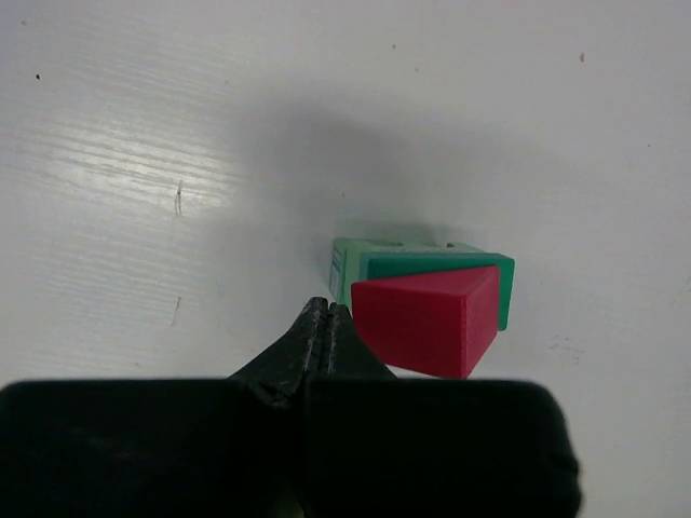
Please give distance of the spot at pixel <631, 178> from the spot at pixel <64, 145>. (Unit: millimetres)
roughly 306mm
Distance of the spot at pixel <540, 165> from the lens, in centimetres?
roughly 24cm
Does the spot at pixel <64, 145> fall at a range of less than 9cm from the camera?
nope
